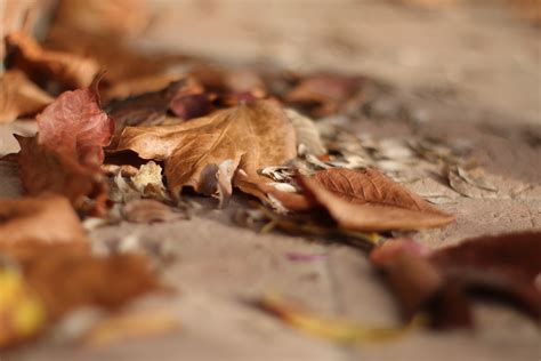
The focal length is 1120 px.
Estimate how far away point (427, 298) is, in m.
0.36
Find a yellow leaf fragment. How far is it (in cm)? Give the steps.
Pixel: (332, 325)
Edges: (258, 305), (424, 322)
Span in pixels = sqrt((424 - 258)^2 + (322 - 305)^2) = 167 px
Actual span: about 5.3 cm
Depth = focal length * actual span / span in pixels = 1120 * 5.3 / 167 = 35.5 cm
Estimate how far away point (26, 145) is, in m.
0.45
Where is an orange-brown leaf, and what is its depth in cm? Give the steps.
Pixel: (216, 146)
Edges: (118, 149), (293, 135)
Span in pixels = sqrt((293 - 118)^2 + (149 - 135)^2) = 176 px
Actual span: about 7.5 cm
Depth = focal length * actual span / span in pixels = 1120 * 7.5 / 176 = 47.7 cm
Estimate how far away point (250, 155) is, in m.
0.47
